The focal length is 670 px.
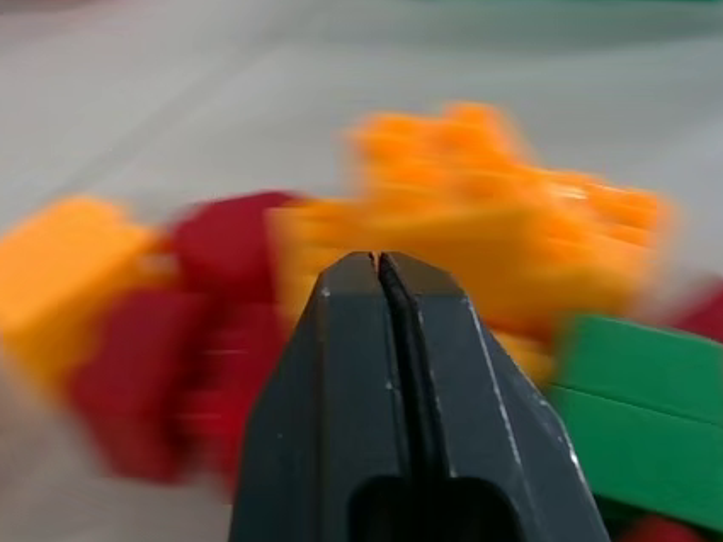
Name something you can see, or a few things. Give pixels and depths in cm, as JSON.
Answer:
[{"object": "green block", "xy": [645, 420], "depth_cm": 12.2}]

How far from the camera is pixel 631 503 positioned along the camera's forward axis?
0.112 m

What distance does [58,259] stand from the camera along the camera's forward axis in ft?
0.498

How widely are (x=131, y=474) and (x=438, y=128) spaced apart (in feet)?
0.340

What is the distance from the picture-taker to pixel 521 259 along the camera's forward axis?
13.8 cm

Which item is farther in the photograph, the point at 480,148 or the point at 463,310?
the point at 480,148

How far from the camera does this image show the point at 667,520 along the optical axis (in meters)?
0.111

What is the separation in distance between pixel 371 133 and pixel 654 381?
78 millimetres

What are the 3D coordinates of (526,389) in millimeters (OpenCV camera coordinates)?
(16, 12, 68)

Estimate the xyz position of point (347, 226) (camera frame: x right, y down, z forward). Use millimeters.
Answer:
(-3, -9, 141)

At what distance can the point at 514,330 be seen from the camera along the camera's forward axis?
146 millimetres

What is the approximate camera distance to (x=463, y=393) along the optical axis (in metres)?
0.065

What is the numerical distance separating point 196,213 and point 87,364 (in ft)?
0.150

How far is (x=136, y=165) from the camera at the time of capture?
227 mm

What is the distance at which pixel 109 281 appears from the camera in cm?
15.1

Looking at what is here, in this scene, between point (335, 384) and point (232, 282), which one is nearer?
point (335, 384)

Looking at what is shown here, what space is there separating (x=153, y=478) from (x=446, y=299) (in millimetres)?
97
